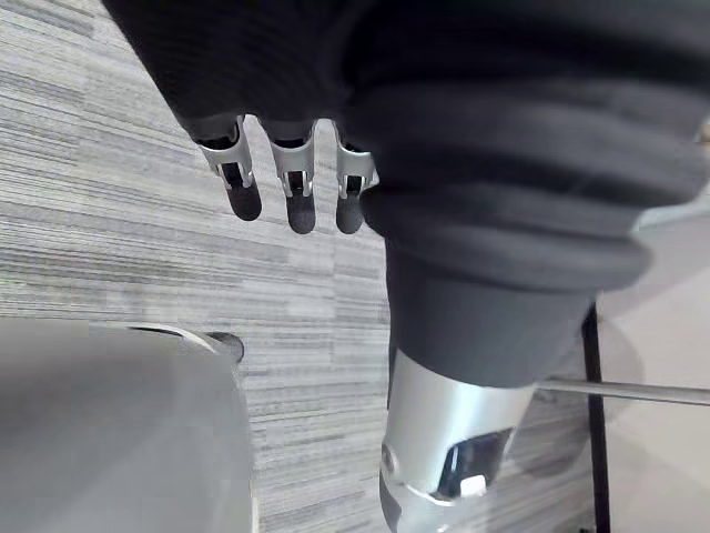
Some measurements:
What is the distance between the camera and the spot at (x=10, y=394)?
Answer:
Roughly 137 millimetres from the viewpoint.
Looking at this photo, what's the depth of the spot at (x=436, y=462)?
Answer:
83 millimetres.
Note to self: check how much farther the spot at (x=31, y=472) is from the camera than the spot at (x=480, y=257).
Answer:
Close to 75 millimetres.
